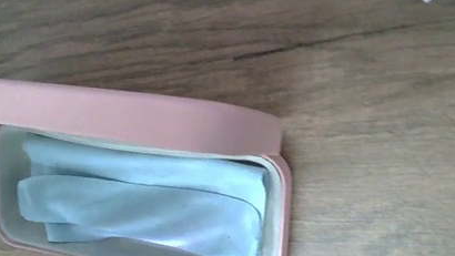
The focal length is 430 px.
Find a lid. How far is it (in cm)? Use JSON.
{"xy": [139, 119], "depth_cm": 12.1}
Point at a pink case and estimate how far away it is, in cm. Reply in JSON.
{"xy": [102, 118], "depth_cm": 12.5}
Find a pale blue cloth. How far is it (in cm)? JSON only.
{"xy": [201, 206], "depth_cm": 20.2}
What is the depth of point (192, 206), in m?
0.20
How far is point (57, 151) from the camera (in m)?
0.22
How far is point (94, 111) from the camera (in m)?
0.13
